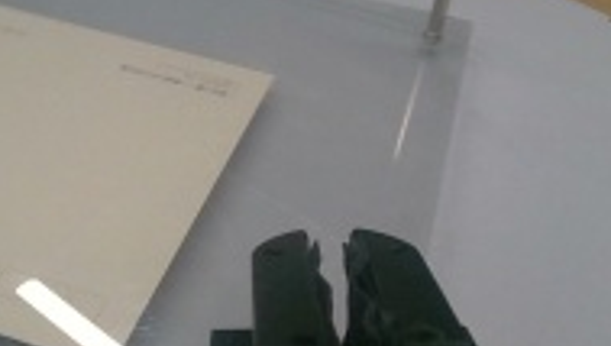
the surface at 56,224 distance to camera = 206 mm
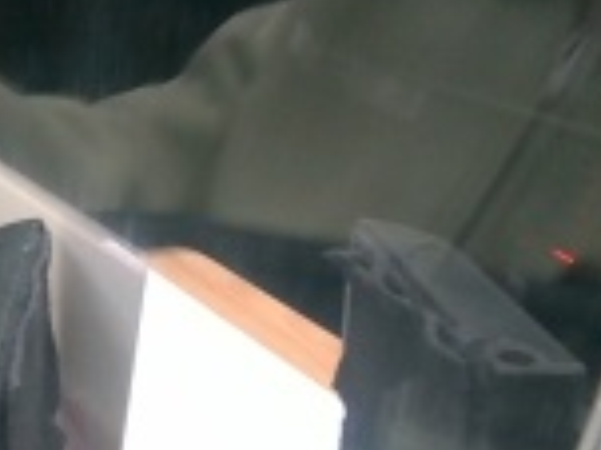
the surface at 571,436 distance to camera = 74 mm
